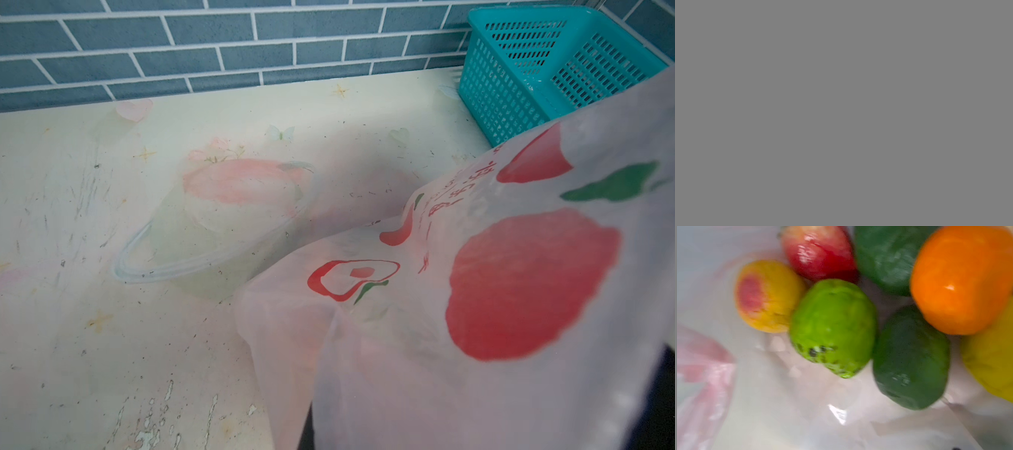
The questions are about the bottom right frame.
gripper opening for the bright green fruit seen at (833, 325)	0.066 meters
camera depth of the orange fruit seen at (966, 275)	0.099 meters
